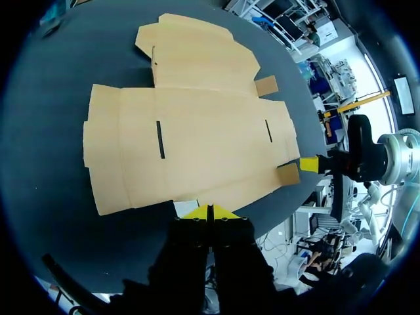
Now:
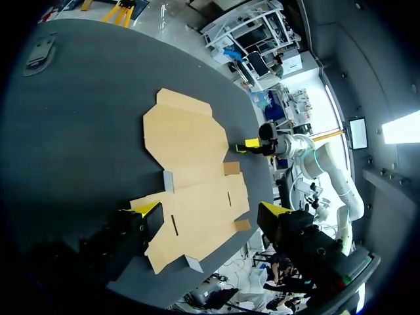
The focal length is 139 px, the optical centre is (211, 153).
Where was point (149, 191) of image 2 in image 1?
[130, 85]
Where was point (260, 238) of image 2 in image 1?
[308, 221]
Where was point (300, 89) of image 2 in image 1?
[341, 60]
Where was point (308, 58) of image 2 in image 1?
[341, 26]
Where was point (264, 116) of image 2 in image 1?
[309, 89]
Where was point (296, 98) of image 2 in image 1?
[339, 69]
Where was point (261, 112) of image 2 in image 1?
[306, 85]
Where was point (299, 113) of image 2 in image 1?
[344, 85]
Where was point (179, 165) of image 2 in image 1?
[182, 65]
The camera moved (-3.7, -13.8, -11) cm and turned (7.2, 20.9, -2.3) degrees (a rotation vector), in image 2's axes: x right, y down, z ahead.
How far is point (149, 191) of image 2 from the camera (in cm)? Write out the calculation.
In image 1: (130, 85)
Lens distortion: too large to triangulate
Depth: about 21.3 cm
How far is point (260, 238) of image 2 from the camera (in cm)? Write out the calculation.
In image 1: (308, 221)
Lens distortion: too large to triangulate
Depth: about 153.0 cm
